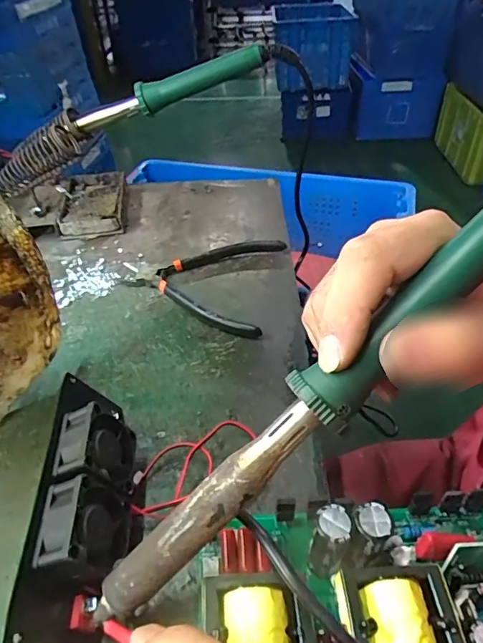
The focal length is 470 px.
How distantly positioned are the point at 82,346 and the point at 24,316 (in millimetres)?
66

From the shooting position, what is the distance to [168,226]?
1.653 feet

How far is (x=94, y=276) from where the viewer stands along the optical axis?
0.437 metres

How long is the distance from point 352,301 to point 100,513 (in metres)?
0.158

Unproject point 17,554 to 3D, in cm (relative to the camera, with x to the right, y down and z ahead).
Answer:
(-12.1, 12.6, 25.1)

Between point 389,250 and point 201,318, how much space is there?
0.750 feet

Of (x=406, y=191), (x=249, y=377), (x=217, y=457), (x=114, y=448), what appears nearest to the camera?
(x=114, y=448)

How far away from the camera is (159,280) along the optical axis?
419 mm

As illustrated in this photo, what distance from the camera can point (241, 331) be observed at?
370mm

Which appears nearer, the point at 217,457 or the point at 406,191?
the point at 217,457

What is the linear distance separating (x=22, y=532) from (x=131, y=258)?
0.271 meters

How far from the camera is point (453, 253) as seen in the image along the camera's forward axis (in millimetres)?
190

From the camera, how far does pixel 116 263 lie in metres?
0.457

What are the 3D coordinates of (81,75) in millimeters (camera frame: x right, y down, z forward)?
(-544, -836, 1582)

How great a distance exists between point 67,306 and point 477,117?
2.632 meters

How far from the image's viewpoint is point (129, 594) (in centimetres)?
19.6

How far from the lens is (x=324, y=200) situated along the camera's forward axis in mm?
1026

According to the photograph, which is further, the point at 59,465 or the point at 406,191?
the point at 406,191

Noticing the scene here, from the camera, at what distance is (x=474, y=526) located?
25.7 cm

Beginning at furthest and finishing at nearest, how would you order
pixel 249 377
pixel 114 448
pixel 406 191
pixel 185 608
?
pixel 406 191, pixel 249 377, pixel 114 448, pixel 185 608

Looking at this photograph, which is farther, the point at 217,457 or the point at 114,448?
the point at 217,457

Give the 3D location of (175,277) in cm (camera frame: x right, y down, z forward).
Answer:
(-6.1, -4.1, 43.3)

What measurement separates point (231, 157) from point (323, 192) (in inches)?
68.96
